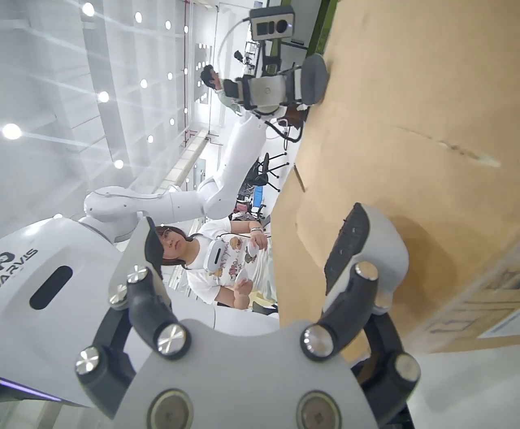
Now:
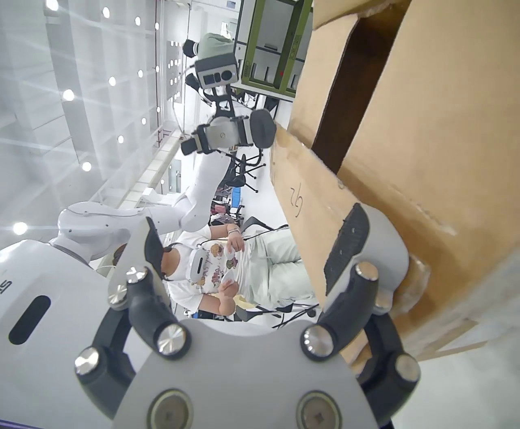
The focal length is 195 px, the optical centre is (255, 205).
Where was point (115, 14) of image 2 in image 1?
[146, 19]
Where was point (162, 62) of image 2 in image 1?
[190, 65]
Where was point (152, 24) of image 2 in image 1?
[181, 27]
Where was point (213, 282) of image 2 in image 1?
[230, 274]
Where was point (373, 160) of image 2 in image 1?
[406, 108]
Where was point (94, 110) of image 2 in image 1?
[127, 111]
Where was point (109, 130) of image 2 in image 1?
[140, 130]
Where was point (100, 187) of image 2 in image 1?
[130, 183]
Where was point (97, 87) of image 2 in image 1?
[130, 89]
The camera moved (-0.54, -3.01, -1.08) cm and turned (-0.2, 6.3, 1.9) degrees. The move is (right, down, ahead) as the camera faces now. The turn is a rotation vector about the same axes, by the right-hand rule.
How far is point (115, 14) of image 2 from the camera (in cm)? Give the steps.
Same point in image 1: (146, 19)
Lens distortion: too large to triangulate
Depth ~ 390.5 cm
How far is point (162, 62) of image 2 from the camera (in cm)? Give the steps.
Same point in image 1: (190, 65)
Lens distortion: too large to triangulate
Depth ~ 554.1 cm
